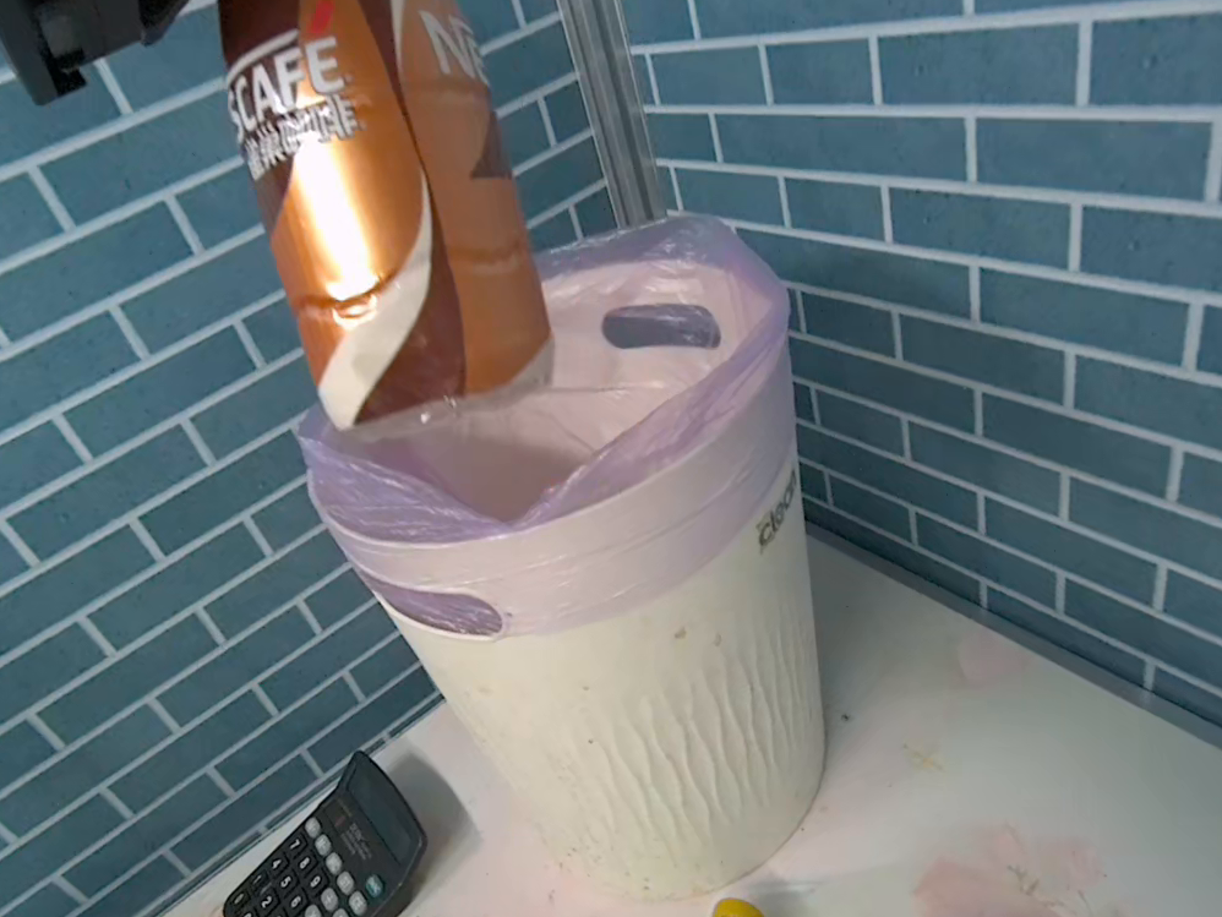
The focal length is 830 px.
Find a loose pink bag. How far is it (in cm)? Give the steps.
Location: (432, 509)
Endpoints: (372, 583), (787, 298)
Size in pixels = sqrt((787 - 372)^2 + (583 - 298)^2) = 503 px
Real size: about 23.2 cm
Depth = focal length * real size / size in pixels = 830 * 23.2 / 503 = 38.3 cm
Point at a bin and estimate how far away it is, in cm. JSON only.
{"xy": [637, 727], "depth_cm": 42.6}
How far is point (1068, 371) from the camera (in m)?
0.489
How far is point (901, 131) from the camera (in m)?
0.495
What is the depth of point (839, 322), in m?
0.626
